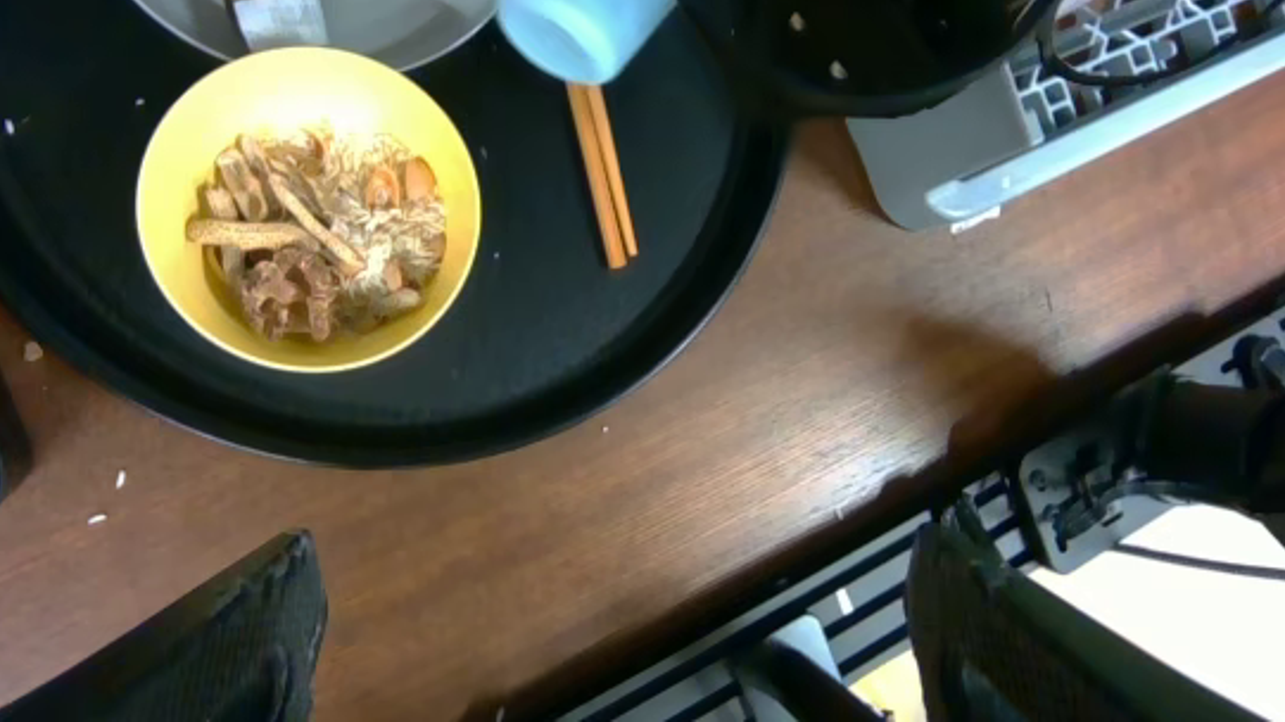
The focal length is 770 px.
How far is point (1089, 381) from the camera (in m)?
0.439
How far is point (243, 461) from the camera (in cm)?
32.0
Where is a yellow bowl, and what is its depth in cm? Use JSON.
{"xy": [295, 89], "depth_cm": 30.2}
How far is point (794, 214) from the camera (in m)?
0.392
